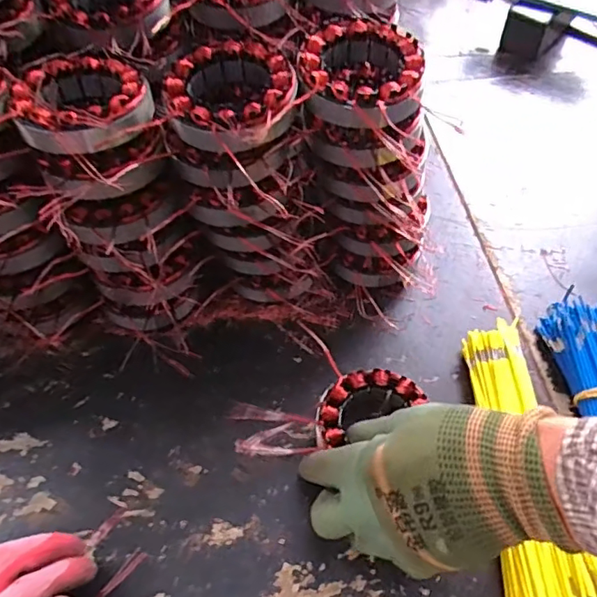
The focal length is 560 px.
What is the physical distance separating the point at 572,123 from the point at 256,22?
409 millimetres

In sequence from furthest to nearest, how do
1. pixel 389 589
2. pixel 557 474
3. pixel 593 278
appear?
1. pixel 593 278
2. pixel 389 589
3. pixel 557 474

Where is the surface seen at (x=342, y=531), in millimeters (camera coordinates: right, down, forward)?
(29, 148, 337)

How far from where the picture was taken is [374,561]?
36.5 cm

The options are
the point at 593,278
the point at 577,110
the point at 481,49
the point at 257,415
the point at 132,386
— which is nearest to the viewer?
the point at 257,415

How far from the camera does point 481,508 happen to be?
28.6 cm

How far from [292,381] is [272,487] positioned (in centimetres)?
9.2

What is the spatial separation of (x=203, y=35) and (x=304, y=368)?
28.8 cm

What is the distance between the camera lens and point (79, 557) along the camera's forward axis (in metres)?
0.341

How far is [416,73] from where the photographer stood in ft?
1.232

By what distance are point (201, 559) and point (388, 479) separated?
0.153 meters

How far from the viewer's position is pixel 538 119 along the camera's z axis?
0.662 meters

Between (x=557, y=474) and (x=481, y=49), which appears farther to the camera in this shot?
(x=481, y=49)

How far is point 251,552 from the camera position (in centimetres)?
36.9

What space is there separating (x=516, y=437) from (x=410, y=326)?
211 mm

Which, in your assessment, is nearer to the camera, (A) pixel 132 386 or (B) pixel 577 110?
(A) pixel 132 386

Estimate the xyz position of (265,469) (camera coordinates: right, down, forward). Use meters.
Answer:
(-0.024, 0.130, 0.407)

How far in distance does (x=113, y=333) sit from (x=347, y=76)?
287mm

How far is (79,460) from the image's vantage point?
41.7 cm

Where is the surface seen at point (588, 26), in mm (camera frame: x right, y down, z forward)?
(401, -368, 783)

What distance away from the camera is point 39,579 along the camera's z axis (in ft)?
1.014

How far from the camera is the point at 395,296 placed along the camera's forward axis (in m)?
0.506

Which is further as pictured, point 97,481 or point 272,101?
point 97,481
